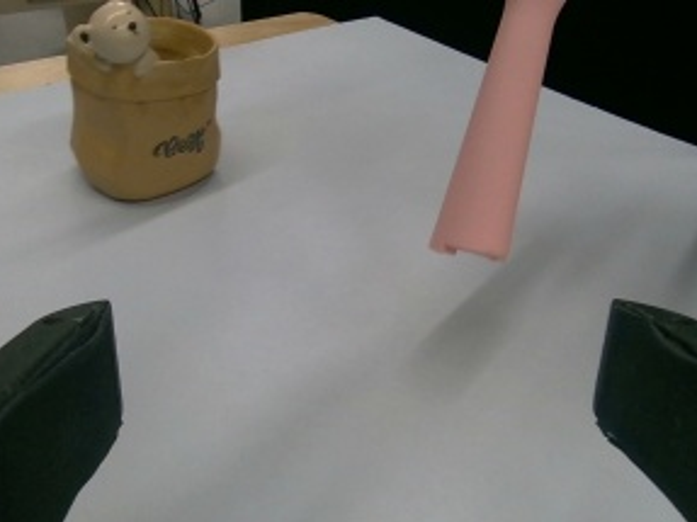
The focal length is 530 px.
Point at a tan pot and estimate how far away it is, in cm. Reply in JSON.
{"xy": [146, 129], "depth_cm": 27.3}
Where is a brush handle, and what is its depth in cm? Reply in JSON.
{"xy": [479, 207], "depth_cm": 20.0}
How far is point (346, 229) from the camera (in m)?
0.31
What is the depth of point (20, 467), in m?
0.06
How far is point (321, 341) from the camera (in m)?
0.24
